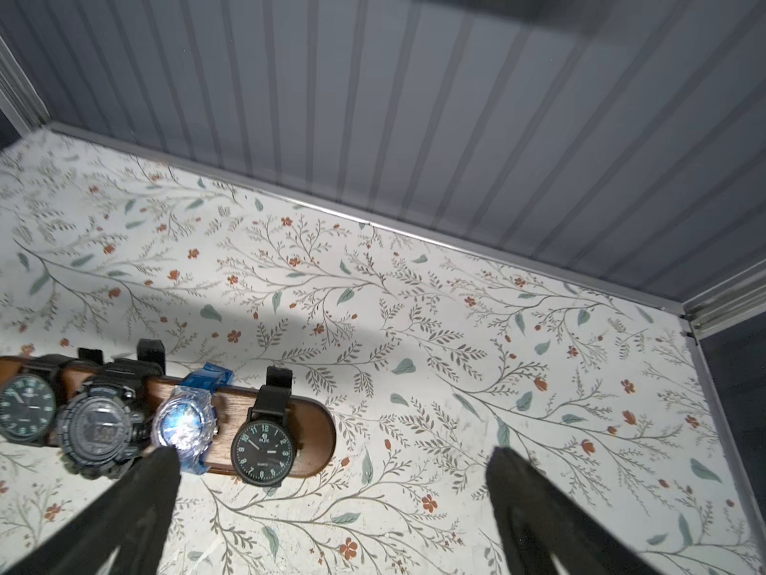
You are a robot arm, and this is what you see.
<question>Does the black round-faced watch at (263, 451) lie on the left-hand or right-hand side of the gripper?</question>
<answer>Left</answer>
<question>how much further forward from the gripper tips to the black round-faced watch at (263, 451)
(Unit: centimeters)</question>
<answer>7.1 cm</answer>
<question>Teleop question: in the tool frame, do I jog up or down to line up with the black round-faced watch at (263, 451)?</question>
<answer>Down</answer>
